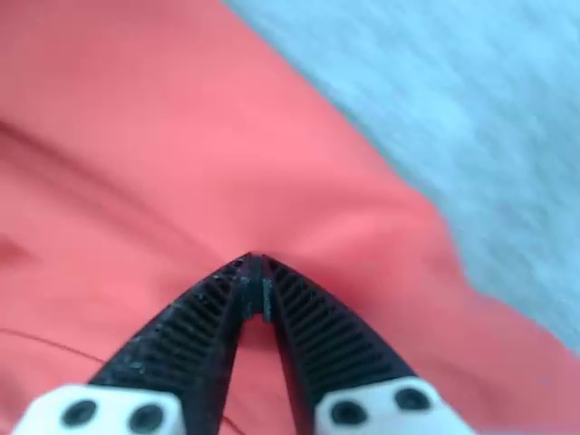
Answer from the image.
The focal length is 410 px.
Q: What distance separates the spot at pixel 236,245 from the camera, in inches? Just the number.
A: 5.4
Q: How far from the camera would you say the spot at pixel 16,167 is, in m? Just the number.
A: 0.129
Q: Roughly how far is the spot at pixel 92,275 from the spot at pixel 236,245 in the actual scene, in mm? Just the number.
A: 51
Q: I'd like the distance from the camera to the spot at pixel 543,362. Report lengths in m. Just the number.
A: 0.155
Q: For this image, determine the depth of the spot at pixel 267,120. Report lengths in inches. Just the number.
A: 5.0
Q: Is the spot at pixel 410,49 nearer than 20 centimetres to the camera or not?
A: yes
